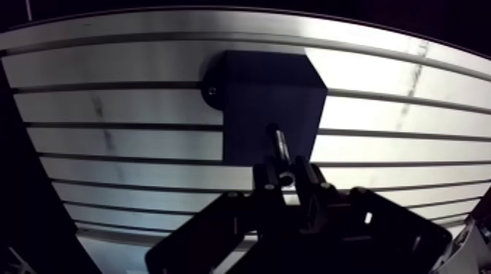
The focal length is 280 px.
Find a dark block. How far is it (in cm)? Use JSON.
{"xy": [256, 95], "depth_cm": 19.4}
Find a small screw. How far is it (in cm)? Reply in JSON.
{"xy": [212, 92], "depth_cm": 25.6}
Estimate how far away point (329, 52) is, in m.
0.244
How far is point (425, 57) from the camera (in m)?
0.244
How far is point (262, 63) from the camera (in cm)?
22.2
